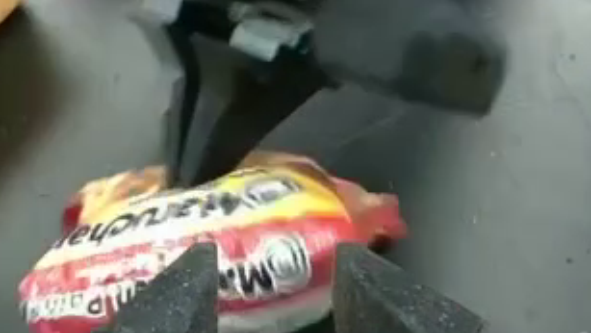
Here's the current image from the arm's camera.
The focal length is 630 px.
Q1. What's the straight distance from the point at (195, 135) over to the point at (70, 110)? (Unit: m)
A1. I get 0.127 m.

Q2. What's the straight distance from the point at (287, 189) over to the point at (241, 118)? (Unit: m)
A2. I get 0.041 m.

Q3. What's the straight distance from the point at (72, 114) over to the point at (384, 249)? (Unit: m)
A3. I get 0.174 m.

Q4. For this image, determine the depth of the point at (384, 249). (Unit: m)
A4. 0.253 m, roughly.

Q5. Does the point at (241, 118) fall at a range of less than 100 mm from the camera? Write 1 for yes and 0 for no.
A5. 0

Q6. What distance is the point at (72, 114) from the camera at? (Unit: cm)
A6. Its depth is about 31.5 cm.

